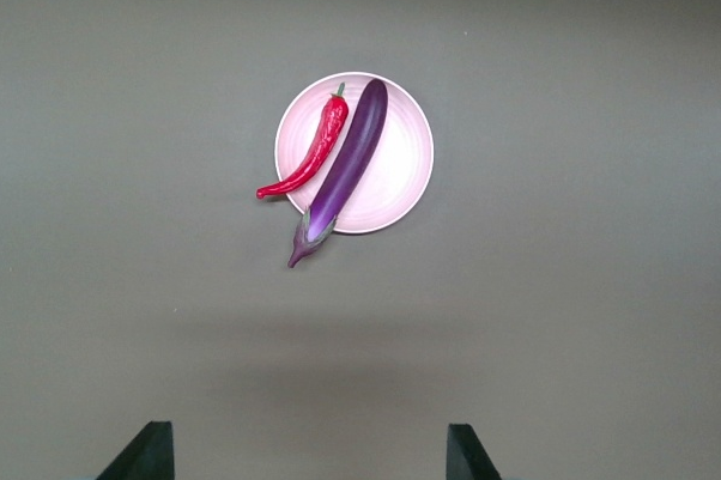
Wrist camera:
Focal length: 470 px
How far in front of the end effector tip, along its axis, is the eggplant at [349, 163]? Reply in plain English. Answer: That'd be 40.7 cm.
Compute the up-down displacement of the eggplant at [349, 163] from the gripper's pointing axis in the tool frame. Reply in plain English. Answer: Around 14.0 cm up, I think.
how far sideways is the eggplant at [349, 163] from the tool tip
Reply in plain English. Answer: Just about 1.9 cm to the right.
